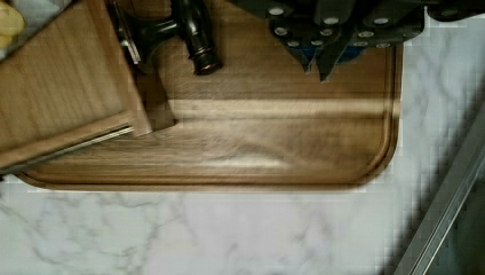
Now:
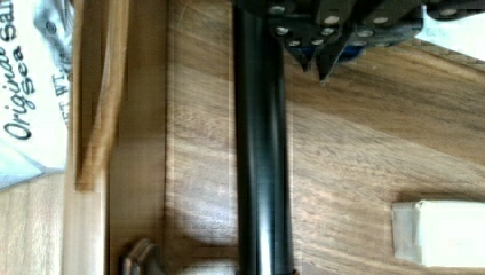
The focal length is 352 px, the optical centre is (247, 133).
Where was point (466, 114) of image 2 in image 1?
out of view
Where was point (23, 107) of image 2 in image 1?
out of view
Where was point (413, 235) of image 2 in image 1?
out of view
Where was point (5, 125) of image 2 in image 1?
out of view
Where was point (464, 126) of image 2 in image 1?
out of view
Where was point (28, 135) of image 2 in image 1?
out of view
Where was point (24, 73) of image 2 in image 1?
out of view
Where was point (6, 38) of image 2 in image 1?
out of view
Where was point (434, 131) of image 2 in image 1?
out of view
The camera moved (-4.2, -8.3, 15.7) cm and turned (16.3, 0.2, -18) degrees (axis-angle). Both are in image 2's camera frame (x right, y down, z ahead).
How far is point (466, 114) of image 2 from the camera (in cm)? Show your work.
In image 1: out of view, so can't triangulate
Estimated depth ≈ 21.4 cm
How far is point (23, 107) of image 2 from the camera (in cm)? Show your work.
In image 1: out of view, so can't triangulate
Estimated depth ≈ 14.5 cm
